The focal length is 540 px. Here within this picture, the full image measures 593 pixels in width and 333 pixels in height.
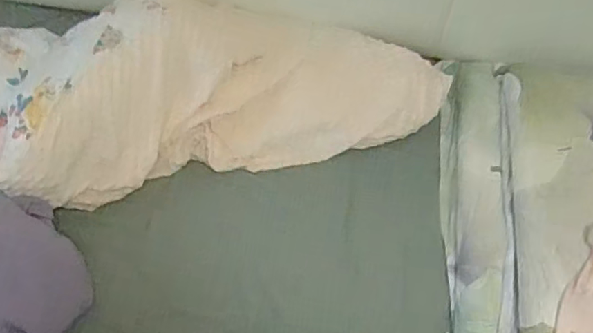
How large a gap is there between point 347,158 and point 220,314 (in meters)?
0.43

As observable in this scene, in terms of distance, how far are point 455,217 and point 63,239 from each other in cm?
72.6

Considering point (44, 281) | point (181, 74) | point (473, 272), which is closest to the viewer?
point (44, 281)

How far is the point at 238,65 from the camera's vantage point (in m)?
1.09

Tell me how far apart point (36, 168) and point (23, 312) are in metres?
0.26

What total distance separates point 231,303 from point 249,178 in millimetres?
265

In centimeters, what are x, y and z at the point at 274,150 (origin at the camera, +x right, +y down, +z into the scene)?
(-4.9, -3.2, 113.4)

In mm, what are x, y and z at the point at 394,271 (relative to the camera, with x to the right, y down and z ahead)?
(181, 197, 1013)

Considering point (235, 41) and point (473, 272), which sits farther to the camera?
point (235, 41)

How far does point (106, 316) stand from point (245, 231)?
300 millimetres

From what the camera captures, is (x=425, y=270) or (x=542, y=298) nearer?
(x=542, y=298)

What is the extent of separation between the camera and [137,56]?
3.362 ft

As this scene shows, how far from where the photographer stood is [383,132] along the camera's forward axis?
1125 mm

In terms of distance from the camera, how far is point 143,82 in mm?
1033

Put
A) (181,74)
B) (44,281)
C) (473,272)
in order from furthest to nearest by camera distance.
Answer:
(181,74) → (473,272) → (44,281)

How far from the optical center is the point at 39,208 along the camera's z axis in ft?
3.34

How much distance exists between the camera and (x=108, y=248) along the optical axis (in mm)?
987

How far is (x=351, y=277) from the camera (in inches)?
39.88

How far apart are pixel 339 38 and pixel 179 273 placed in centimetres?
59.8

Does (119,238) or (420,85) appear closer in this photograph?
(119,238)

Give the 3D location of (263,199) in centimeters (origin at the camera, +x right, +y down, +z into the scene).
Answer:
(-6.8, 6.7, 108.8)

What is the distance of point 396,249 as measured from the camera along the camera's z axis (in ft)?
3.40

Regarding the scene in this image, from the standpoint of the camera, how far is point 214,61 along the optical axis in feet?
3.54
